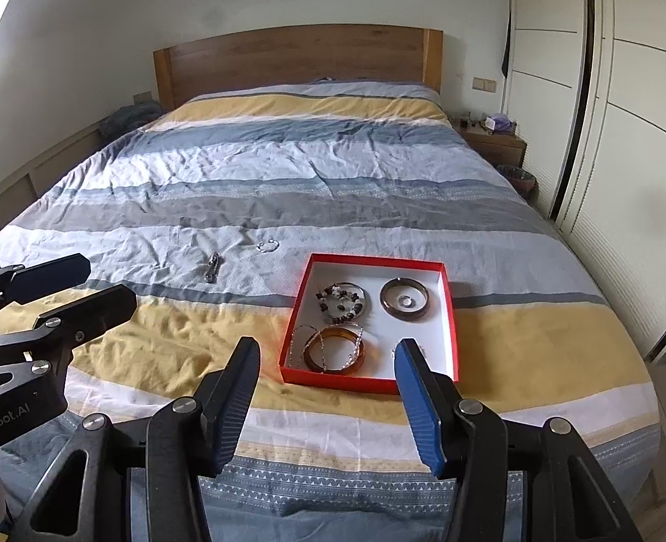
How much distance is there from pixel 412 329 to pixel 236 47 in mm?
1976

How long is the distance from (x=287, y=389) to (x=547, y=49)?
6.373 ft

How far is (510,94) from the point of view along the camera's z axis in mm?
1624

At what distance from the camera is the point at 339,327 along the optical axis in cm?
42.9

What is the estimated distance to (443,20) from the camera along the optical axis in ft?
4.668

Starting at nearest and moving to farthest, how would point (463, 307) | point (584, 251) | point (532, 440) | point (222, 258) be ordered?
point (532, 440), point (463, 307), point (222, 258), point (584, 251)

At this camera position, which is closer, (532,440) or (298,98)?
(532,440)

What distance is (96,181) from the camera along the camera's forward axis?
903 mm

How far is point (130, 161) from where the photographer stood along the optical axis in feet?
3.423

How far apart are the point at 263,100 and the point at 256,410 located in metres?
1.538

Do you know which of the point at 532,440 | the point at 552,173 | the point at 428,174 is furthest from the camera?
the point at 552,173

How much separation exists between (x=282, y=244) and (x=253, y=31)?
1730mm

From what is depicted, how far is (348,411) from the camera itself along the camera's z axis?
0.332 meters

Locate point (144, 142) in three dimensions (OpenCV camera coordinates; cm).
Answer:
(-91.6, -62.0, 125.2)

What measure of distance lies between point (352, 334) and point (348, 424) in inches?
4.97

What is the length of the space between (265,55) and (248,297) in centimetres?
177.7

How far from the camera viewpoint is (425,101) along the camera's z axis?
1.417 m

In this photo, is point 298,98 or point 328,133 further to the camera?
point 298,98

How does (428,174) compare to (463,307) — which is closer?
(463,307)

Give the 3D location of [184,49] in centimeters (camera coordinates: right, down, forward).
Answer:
(-96.8, -144.4, 153.0)

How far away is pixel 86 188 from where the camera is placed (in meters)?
0.846

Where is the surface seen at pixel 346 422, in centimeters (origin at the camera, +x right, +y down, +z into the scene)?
(1.4, 16.1, 31.1)

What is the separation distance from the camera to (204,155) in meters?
1.003
